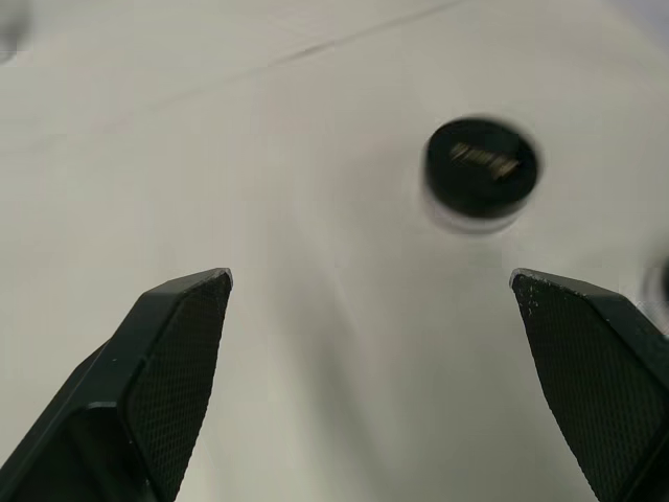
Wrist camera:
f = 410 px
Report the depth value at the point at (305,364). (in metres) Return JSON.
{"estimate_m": 0.173}

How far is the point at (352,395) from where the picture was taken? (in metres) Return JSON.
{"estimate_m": 0.164}

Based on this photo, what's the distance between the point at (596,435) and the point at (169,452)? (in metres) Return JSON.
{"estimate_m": 0.071}

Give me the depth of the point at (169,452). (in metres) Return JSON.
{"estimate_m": 0.066}

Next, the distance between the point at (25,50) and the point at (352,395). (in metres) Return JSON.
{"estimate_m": 0.378}

